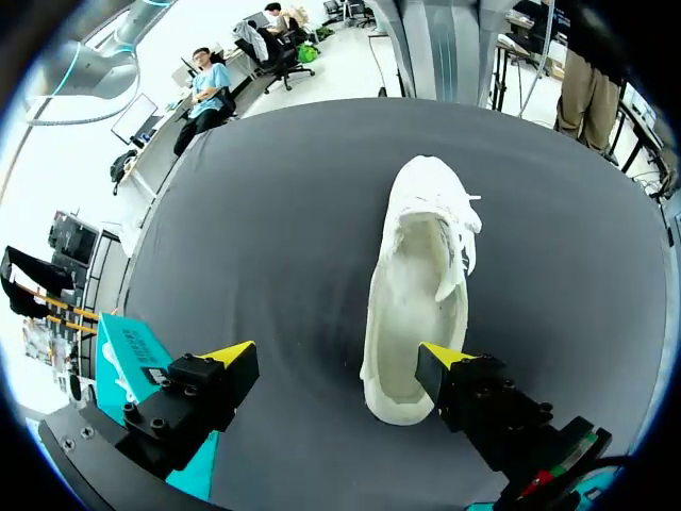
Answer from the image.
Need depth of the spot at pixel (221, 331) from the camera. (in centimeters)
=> about 31.2 centimeters
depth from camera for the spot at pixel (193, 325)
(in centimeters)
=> about 33.8 centimeters
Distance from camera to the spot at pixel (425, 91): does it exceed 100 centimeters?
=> no
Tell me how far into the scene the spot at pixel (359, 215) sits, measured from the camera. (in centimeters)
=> about 30.3 centimeters
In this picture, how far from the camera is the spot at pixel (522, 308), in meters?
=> about 0.195 meters
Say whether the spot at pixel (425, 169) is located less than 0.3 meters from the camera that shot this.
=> yes
